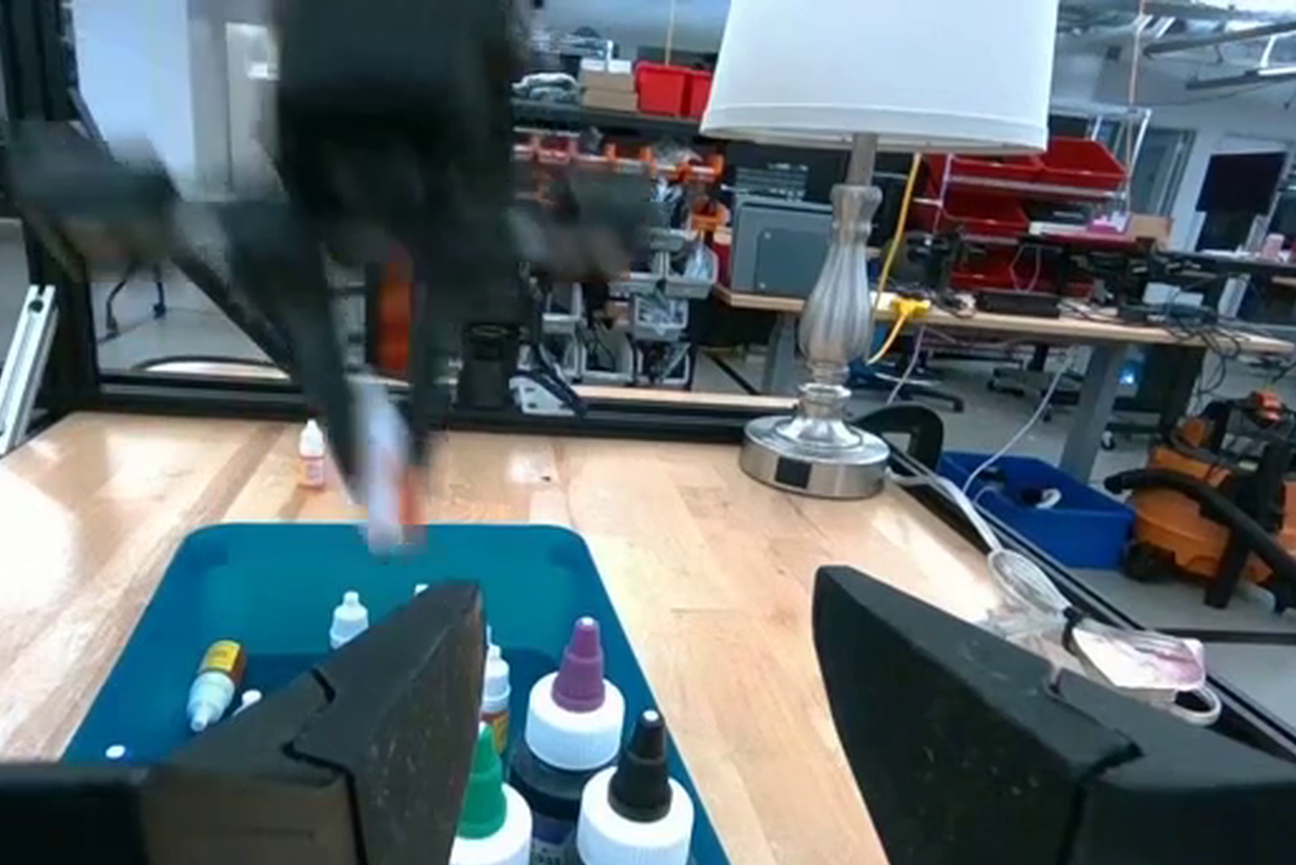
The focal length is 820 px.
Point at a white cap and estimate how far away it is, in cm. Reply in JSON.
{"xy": [634, 853], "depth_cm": 18.8}
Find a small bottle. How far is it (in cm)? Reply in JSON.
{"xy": [220, 677], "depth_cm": 35.4}
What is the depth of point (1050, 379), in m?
3.659
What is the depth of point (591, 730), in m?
0.226
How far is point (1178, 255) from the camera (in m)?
2.865
